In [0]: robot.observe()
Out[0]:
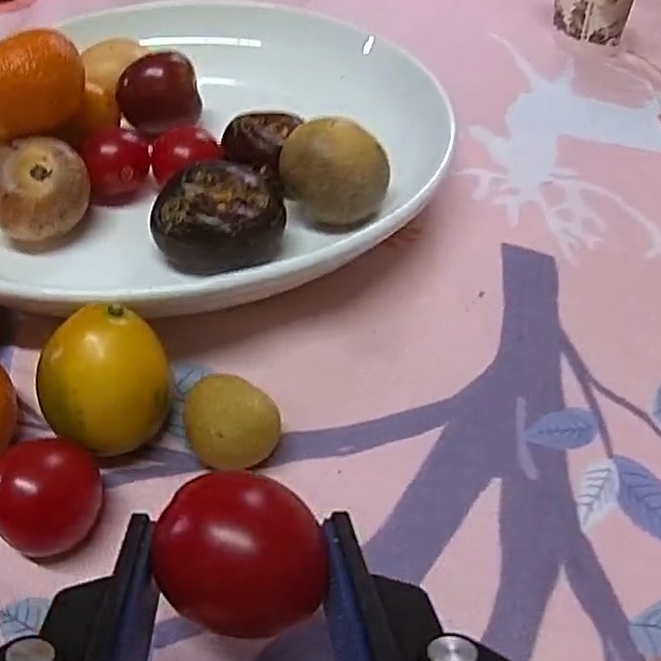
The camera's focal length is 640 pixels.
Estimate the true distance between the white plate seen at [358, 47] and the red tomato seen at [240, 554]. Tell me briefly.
approx 28.9 cm
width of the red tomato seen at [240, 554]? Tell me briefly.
Around 3.1 cm across.
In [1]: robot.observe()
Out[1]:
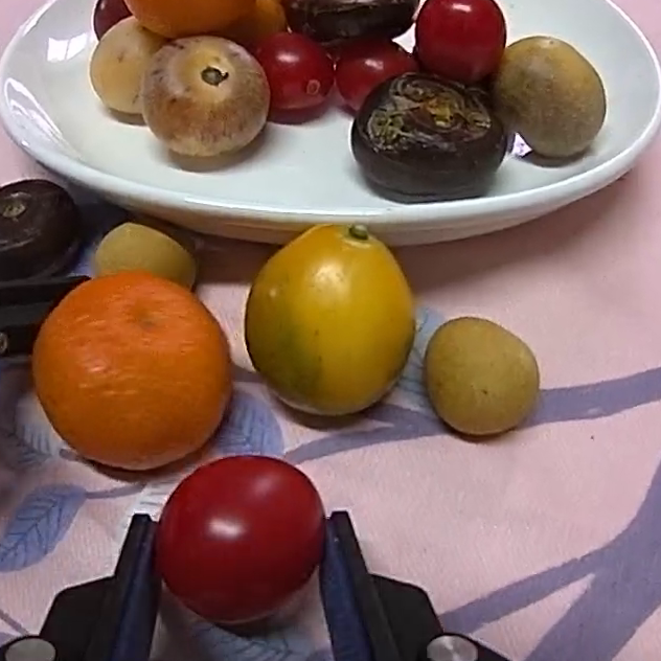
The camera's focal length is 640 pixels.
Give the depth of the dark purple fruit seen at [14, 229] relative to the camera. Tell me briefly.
Around 17.8 cm.
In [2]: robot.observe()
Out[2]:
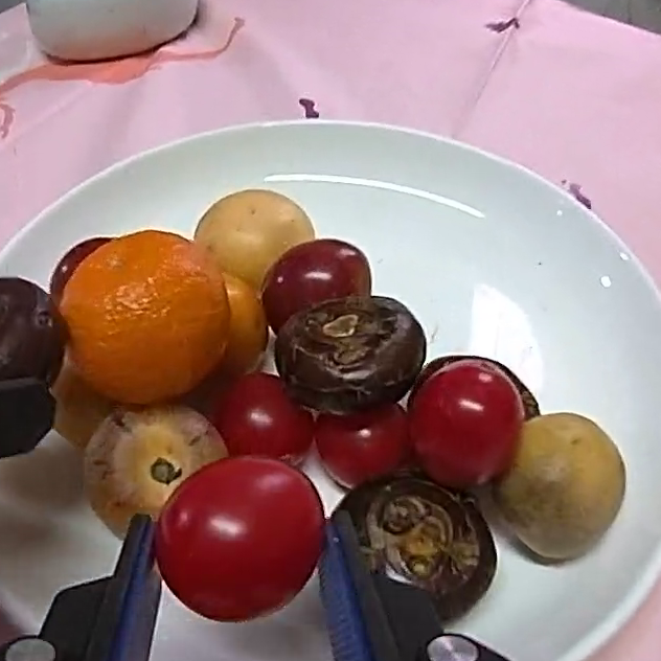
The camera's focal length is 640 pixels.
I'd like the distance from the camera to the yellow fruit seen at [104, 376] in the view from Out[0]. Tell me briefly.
I'd say 16.3 cm.
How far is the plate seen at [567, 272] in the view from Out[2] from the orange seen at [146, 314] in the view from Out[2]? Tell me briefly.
About 17.0 cm apart.
